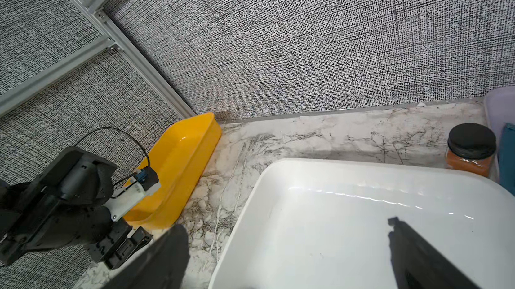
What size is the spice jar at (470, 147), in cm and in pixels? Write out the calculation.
Physical size ≈ 5.5 cm
Endpoints: (465, 170), (477, 123)
Apparent size = √((477 − 465)² + (170 − 123)²) = 49 px
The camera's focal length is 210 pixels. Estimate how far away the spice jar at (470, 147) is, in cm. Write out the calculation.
Depth = focal length × physical size ÷ apparent size = 210 × 5.5 ÷ 49 = 23.6 cm
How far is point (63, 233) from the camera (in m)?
0.28
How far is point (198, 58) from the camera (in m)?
0.69
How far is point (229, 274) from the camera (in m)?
0.33
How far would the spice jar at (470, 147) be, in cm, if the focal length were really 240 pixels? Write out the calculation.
Depth = focal length × physical size ÷ apparent size = 240 × 5.5 ÷ 49 = 26.9 cm
